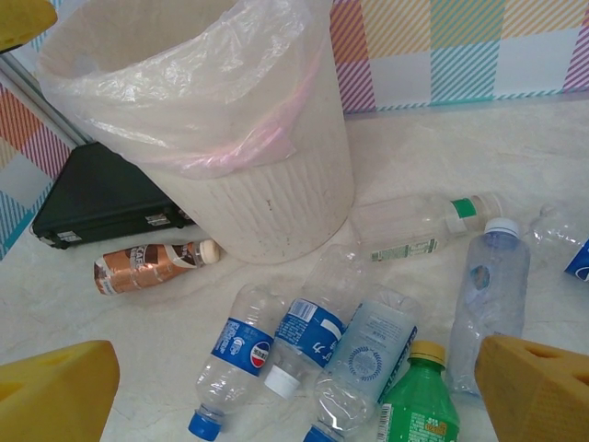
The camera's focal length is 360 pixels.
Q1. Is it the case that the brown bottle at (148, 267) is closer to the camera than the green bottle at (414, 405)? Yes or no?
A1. no

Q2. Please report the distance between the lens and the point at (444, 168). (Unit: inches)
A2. approx. 19.0 in

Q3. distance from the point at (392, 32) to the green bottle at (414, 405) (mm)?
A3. approx. 469 mm

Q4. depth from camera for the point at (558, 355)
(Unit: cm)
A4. approx. 7.7 cm

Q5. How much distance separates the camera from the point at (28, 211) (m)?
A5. approx. 0.767 m

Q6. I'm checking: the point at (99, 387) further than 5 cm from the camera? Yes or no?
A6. yes

